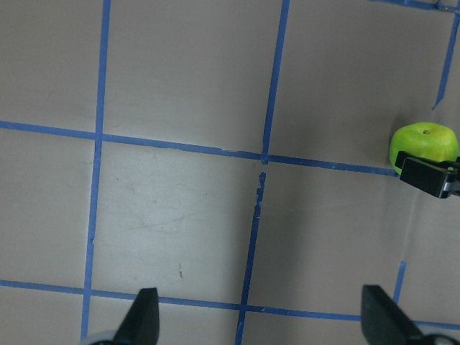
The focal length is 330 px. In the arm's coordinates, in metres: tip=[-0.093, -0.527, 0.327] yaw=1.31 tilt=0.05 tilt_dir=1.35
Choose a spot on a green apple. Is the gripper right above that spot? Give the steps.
Green apple: pixel (428, 140)
Spot straight below the gripper: (231, 188)
Error right in the picture ≈ 0.250 m
Error up in the picture ≈ 0.065 m
Picture right, in the arm's axes = (cos(yaw), sin(yaw)) = (cos(1.31), sin(1.31)) = (0.258, 0.966)
Picture up, in the arm's axes = (-sin(yaw), cos(yaw)) = (-0.966, 0.258)
Move = error right · picture right + error up · picture up = 0.250 · (0.258, 0.966) + 0.065 · (-0.966, 0.258) = (0.002, 0.258) m
Goal = tip + move = (-0.093, -0.527) + (0.002, 0.258) = (-0.091, -0.269) m
Length of the move = √(0.002² + 0.258²) = 0.258 m
Lined up (within 0.02 m)? 0.258 ≥ 0.02, so no
